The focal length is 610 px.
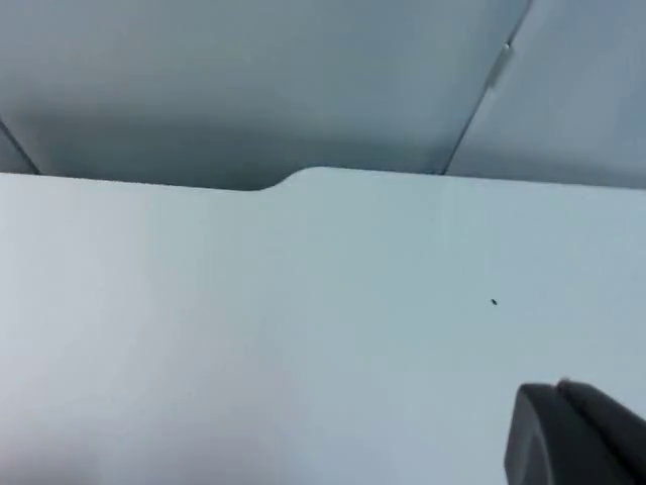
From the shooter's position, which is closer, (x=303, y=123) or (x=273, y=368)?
(x=273, y=368)

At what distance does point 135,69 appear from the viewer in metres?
0.497

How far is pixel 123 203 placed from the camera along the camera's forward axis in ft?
1.730

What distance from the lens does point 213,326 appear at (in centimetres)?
48.7

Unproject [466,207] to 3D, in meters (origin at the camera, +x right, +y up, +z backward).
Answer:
(0.127, 0.046, -0.541)

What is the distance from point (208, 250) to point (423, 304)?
18.4cm

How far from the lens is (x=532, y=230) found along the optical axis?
0.535 m

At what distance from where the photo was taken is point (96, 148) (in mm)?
597

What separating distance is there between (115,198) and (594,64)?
1.300 feet

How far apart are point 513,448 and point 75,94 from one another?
1.673 feet

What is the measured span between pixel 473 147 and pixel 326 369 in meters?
0.247

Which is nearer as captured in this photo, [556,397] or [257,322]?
[556,397]

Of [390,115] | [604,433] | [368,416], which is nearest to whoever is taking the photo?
[604,433]

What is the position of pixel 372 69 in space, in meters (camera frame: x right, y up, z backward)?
(0.040, 0.149, -0.482)

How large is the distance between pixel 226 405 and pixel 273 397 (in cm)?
3.5

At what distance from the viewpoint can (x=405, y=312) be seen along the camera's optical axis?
499 mm

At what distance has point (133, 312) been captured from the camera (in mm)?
489

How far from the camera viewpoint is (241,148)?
583 millimetres

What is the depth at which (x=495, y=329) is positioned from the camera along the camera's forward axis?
496mm

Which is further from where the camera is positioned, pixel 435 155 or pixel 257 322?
pixel 435 155

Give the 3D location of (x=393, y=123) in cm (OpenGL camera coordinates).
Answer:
(6.2, 11.9, -53.9)

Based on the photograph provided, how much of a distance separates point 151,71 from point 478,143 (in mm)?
288

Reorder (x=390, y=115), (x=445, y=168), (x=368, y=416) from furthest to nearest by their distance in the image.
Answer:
1. (x=445, y=168)
2. (x=390, y=115)
3. (x=368, y=416)
